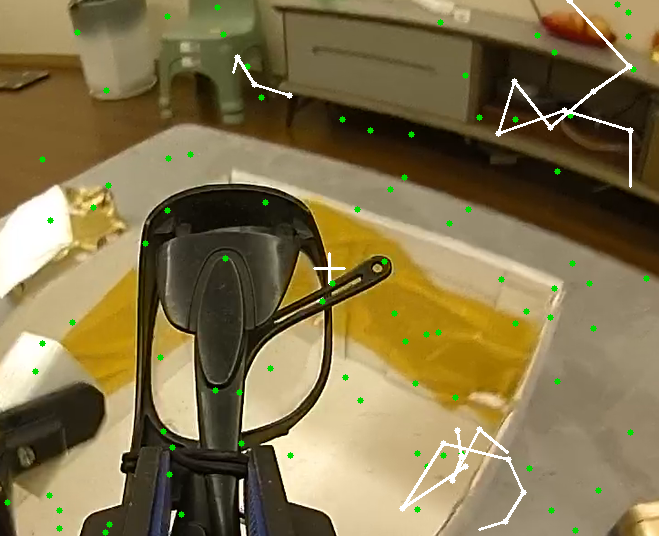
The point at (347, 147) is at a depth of 1.8 meters.
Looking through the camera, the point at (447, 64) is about 1.4 meters away.
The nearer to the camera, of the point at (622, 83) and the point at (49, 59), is the point at (622, 83).
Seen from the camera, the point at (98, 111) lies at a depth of 2.1 meters.
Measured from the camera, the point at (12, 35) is 2.8 meters away.
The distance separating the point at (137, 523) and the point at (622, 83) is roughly 1.8 meters.
